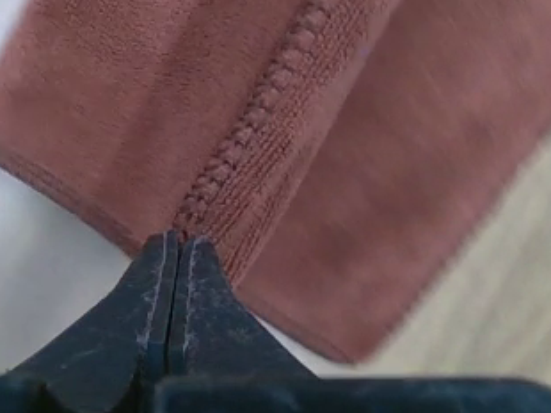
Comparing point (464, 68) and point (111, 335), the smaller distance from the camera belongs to point (111, 335).
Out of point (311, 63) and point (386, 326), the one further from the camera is point (386, 326).
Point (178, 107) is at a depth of 21.5 centimetres.
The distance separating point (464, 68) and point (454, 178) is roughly 3.6 centimetres.
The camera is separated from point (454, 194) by 23.5 centimetres.
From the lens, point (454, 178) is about 23.3 centimetres away.
